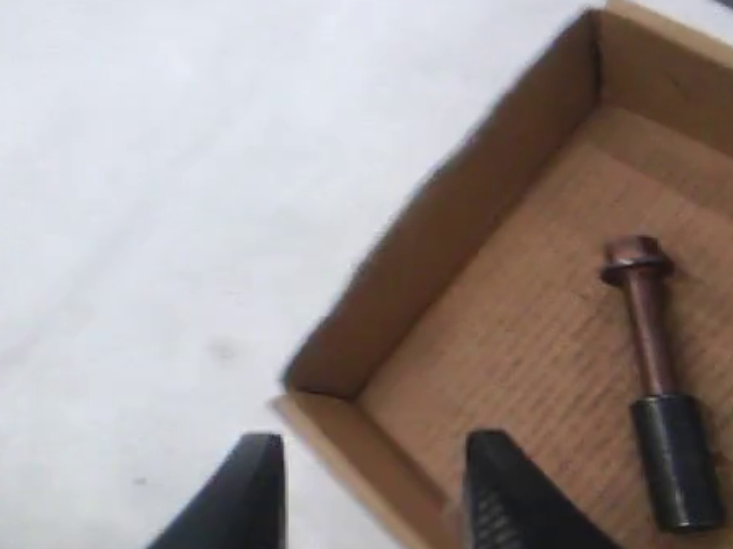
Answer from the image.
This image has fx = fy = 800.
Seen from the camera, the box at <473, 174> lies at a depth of 0.239 metres.
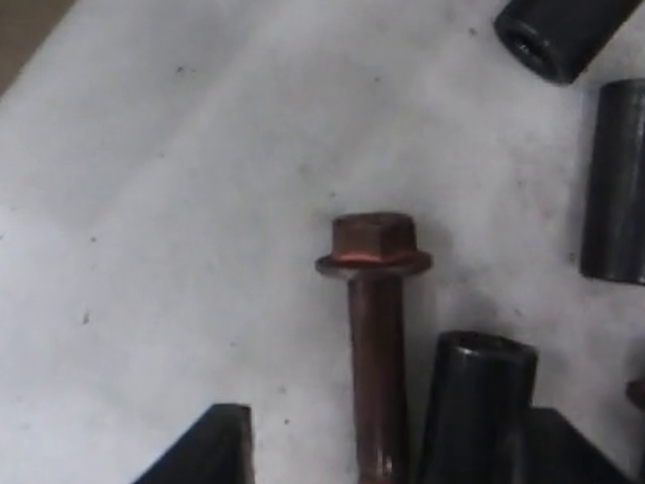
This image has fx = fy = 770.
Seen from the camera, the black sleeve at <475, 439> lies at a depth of 0.130 metres.
